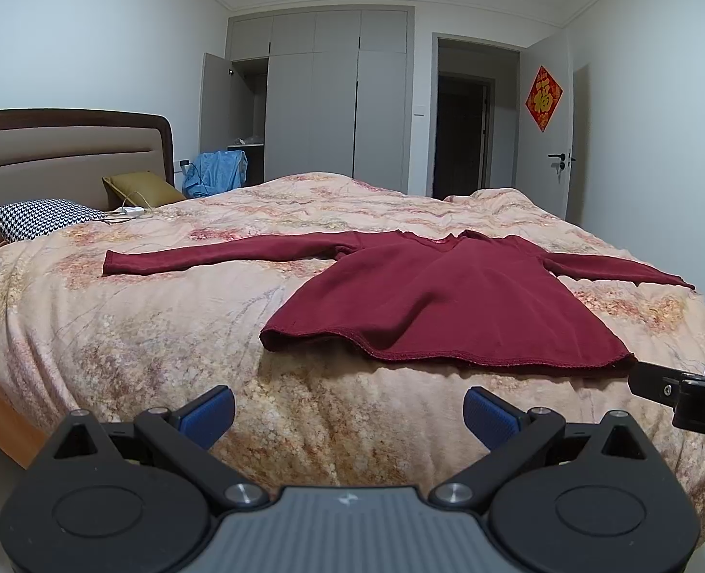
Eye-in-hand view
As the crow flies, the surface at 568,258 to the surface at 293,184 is 1.44 metres.
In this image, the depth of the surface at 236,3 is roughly 2.64 metres.
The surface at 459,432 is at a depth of 0.26 metres.
